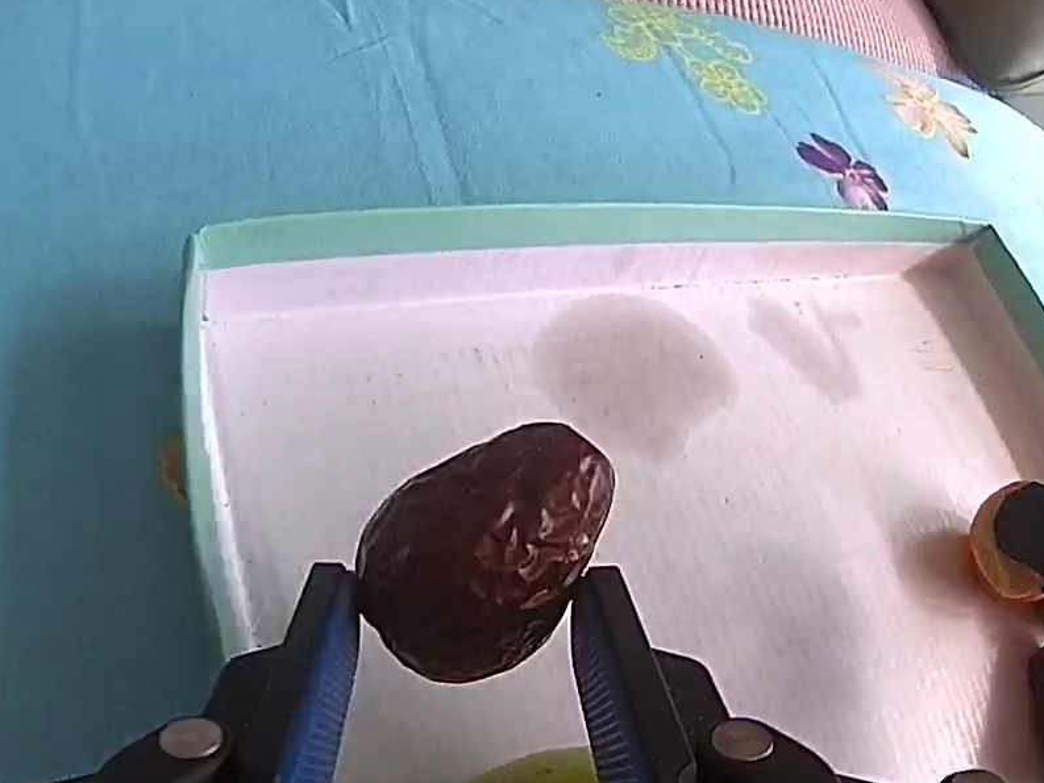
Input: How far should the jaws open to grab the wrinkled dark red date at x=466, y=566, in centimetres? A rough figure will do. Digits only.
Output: 3
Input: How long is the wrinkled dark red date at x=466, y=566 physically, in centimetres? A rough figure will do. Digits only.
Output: 4
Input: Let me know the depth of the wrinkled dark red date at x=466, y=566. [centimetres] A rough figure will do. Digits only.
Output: 11
